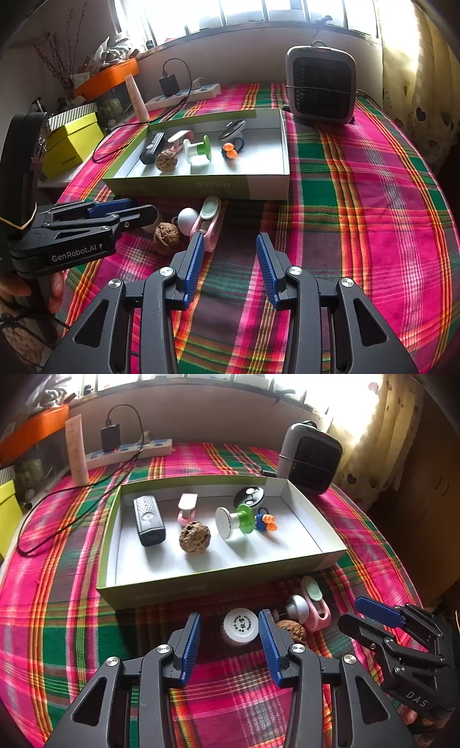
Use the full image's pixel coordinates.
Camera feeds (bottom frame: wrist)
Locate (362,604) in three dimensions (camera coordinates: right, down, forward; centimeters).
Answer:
(13.0, 3.4, 13.6)

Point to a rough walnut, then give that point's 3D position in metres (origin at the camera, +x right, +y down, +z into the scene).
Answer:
(194, 536), at (-0.030, -0.028, 0.149)

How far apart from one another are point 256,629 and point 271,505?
0.19 metres

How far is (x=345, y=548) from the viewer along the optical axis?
0.551ft

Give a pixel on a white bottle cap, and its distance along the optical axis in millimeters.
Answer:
(240, 626), 124 millimeters

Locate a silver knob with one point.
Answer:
(299, 608)

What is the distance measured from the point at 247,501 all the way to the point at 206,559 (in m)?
0.10

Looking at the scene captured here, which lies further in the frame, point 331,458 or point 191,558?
point 331,458

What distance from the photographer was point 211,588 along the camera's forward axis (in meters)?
0.14

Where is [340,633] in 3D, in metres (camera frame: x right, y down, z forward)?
(0.112, 0.064, 0.147)

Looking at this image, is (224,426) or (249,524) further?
(224,426)

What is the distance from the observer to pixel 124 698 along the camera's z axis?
0.05 metres

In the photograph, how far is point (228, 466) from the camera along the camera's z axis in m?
0.32

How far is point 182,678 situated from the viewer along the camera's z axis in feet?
0.21

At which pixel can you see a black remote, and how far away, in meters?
(149, 519), 0.155 meters

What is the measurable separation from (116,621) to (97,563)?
6.8 cm

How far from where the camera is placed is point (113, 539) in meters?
0.14

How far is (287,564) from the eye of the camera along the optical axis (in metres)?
0.14

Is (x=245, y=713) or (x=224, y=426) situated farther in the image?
(x=224, y=426)

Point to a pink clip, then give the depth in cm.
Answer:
(315, 607), 13.9 cm

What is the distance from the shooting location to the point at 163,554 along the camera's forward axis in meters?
0.16

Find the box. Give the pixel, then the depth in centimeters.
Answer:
(161,596), 12.5 centimeters

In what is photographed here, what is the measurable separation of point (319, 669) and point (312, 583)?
0.326 feet
